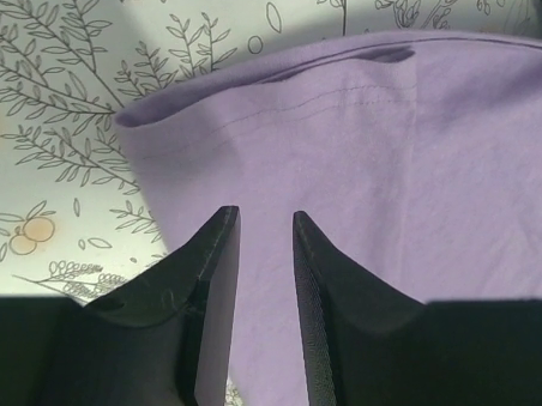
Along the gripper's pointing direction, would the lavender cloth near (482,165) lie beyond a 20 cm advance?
No.
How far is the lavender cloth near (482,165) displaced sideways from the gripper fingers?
Right: 122 mm.
